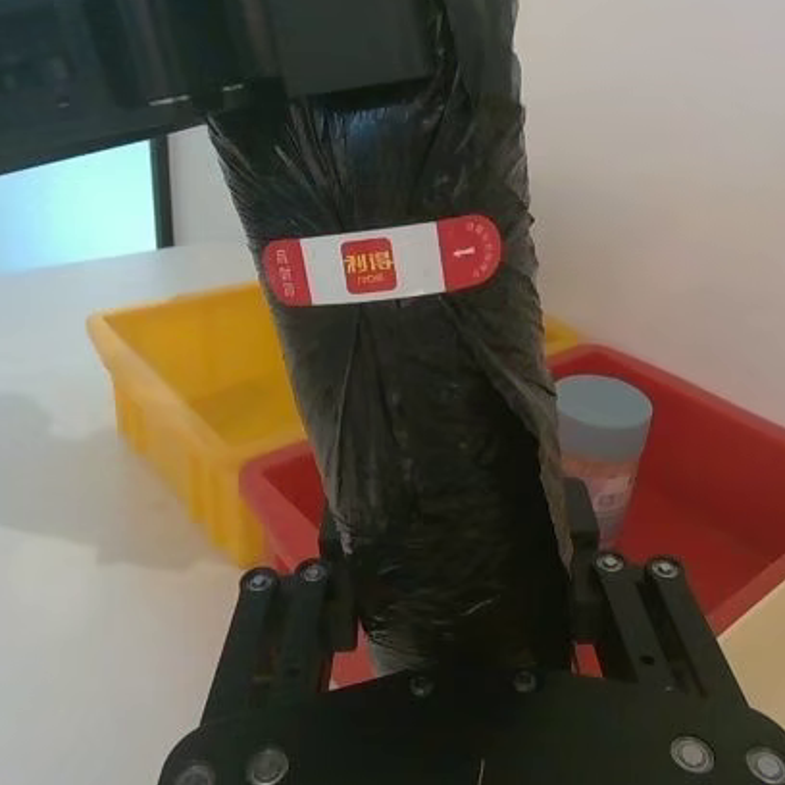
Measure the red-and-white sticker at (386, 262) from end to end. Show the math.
True size ≈ 3.7 cm
Edges: (268, 278), (501, 248)
Size in pixels = sqrt((501 - 268)^2 + (278 - 248)^2) = 235 px
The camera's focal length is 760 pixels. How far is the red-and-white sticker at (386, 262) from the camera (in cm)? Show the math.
Distance = focal length * true size / size in pixels = 760 * 3.7 / 235 = 12.0 cm
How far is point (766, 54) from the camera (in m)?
0.344
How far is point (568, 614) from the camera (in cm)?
14.8
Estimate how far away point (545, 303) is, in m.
0.489
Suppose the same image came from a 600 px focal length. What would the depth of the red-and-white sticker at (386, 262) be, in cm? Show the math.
Distance = focal length * true size / size in pixels = 600 * 3.7 / 235 = 9.4 cm
